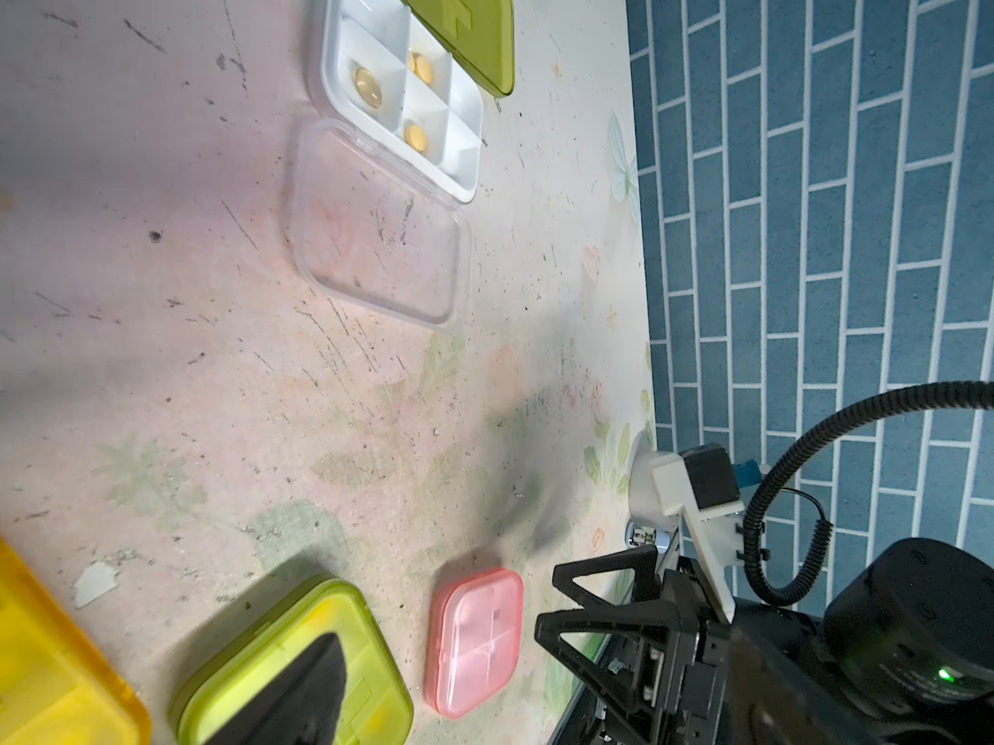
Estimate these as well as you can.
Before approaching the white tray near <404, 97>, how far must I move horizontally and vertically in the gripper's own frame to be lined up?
0.063 m to the left, then 0.119 m up
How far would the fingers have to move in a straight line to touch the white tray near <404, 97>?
approximately 0.222 m
